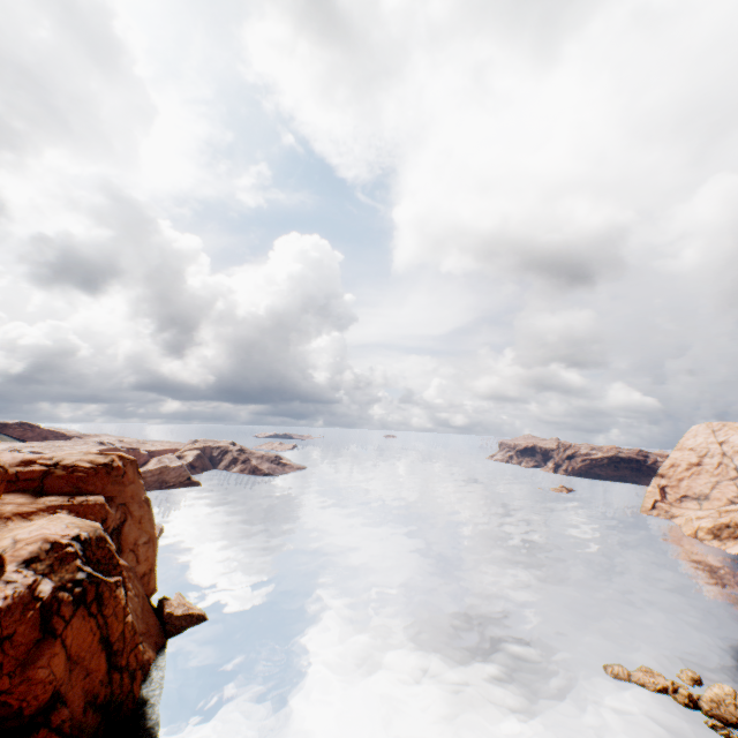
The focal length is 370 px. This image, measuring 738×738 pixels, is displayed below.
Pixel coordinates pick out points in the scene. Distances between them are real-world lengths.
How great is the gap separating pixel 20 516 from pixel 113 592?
52.0 feet

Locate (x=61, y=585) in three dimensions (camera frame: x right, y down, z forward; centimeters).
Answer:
(-2247, 1581, 2698)

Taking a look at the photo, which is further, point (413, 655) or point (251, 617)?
point (251, 617)

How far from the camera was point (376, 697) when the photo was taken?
3478 cm

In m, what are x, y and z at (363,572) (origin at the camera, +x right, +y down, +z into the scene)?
(-0.86, 33.90, 61.47)

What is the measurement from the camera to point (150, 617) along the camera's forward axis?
4169cm

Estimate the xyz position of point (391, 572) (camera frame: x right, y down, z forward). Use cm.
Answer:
(377, 3415, 6191)

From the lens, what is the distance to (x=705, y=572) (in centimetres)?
6725

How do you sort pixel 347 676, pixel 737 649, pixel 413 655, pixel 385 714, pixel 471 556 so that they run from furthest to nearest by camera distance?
pixel 471 556
pixel 737 649
pixel 413 655
pixel 347 676
pixel 385 714

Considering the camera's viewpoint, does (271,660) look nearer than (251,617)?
Yes

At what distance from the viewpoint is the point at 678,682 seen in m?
38.5

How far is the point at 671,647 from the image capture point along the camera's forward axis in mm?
44406

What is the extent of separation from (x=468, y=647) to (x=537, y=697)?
8632 mm

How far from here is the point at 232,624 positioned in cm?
4544

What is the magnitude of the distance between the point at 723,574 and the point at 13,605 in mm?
99177

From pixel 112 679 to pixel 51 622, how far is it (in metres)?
8.90

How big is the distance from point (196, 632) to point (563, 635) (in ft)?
146

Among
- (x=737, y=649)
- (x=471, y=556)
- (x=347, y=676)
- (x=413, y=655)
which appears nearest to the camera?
(x=347, y=676)

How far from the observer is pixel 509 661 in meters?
40.7

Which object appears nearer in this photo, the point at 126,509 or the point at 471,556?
the point at 126,509

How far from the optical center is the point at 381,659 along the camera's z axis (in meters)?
40.2

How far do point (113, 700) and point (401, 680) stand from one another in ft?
83.3

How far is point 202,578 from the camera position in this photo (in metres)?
57.1
